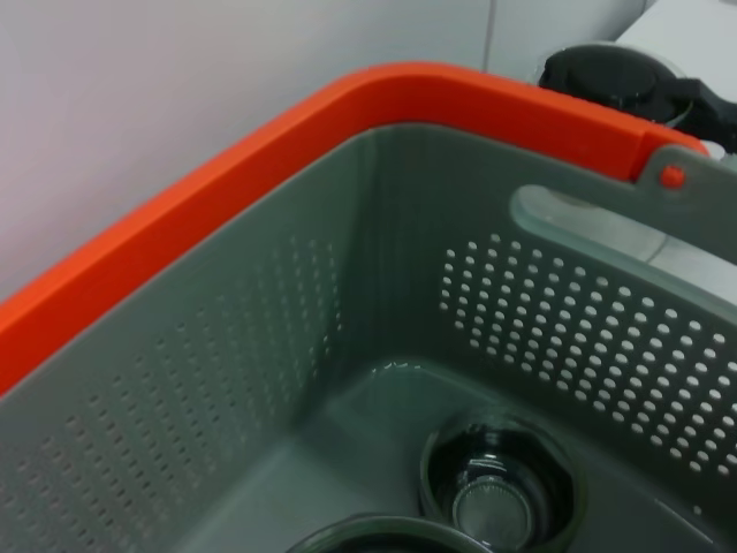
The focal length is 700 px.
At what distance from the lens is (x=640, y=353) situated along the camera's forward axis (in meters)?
0.315

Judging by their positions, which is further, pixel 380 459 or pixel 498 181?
pixel 380 459

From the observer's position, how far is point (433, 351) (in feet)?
1.301

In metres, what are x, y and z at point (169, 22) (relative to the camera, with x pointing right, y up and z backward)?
(-0.066, 0.089, -0.244)

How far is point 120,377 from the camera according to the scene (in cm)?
25.2

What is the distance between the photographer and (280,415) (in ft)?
1.192

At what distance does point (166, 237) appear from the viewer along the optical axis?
0.237m

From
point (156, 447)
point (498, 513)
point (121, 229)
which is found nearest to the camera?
point (121, 229)

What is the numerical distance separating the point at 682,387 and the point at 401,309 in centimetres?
13.9

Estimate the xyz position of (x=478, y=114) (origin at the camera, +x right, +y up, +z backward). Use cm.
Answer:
(4.7, 6.6, -28.0)

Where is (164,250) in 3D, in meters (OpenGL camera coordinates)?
(-0.067, 0.011, -0.239)

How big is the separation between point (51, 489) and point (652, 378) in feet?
0.827

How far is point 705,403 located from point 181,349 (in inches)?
8.79

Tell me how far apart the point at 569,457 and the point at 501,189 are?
0.129m

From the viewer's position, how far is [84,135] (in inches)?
9.37

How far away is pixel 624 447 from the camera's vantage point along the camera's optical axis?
0.357 metres

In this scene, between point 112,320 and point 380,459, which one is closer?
point 112,320

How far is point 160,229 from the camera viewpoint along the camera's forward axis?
0.234m

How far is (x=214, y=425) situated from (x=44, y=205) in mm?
129

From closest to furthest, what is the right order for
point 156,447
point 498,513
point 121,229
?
point 121,229 < point 156,447 < point 498,513

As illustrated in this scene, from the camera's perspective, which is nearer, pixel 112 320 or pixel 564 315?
pixel 112 320

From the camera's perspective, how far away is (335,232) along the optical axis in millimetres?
315

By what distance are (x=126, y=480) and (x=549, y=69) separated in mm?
314
